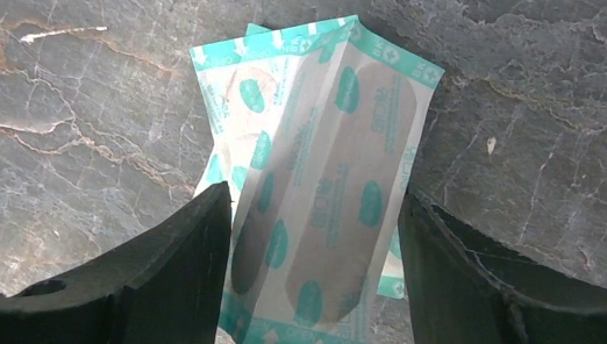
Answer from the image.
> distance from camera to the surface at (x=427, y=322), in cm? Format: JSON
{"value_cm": 11.2}
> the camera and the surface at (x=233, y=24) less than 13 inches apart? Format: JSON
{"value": true}
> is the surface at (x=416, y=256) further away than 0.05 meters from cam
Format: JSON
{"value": true}
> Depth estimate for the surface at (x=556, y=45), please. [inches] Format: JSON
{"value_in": 6.2}
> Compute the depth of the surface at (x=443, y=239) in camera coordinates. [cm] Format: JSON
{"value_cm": 9.9}
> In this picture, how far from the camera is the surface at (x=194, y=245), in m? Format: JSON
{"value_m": 0.107}
